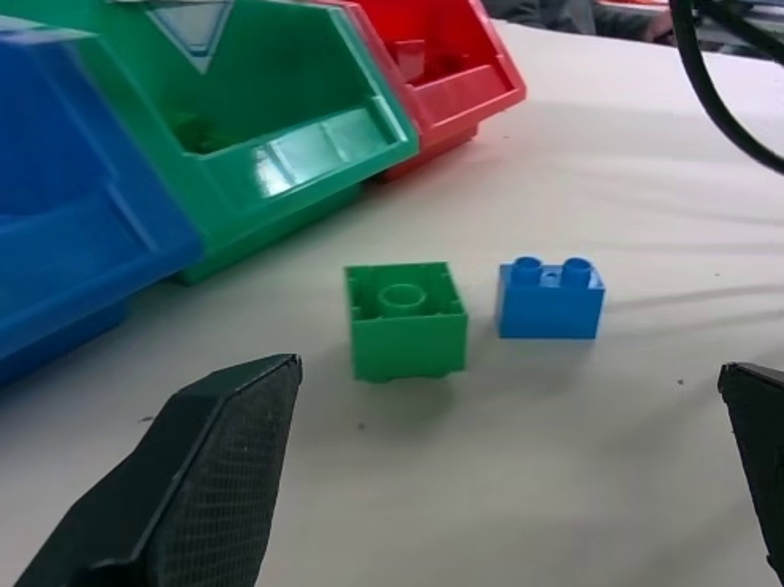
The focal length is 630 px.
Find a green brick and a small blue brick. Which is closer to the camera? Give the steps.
Green brick: at (405, 319), depth ≈ 16.4 cm
Small blue brick: at (553, 299), depth ≈ 19.3 cm
Compare the depths: 16.4 < 19.3
Answer: green brick
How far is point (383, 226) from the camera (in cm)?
26.6
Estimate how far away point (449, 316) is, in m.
0.166
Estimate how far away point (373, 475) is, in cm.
14.8
